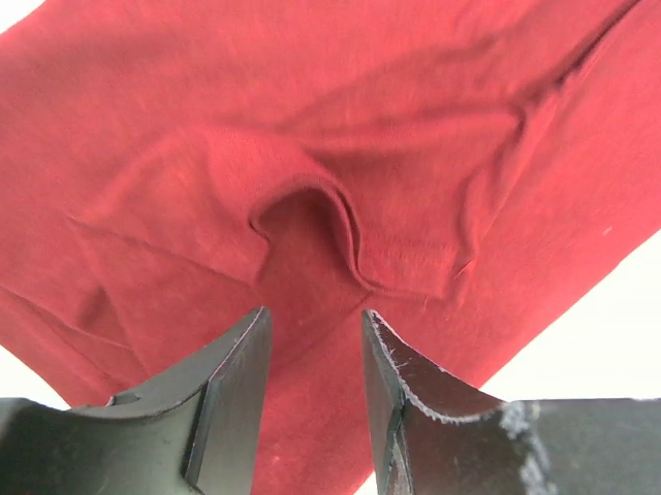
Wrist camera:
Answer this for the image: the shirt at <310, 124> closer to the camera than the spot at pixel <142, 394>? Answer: No.
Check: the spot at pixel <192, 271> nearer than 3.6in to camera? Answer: No.
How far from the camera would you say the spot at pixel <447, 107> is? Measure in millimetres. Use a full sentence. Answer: The distance between the lens and the spot at pixel <447, 107> is 183mm.
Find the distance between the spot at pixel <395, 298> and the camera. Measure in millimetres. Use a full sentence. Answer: From the viewpoint of this photo, the spot at pixel <395, 298> is 195mm away.
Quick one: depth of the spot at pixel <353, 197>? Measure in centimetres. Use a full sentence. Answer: The range from the camera to the spot at pixel <353, 197> is 18.3cm.
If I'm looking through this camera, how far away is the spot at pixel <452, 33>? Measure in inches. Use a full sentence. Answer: The distance from the camera to the spot at pixel <452, 33> is 7.0in.
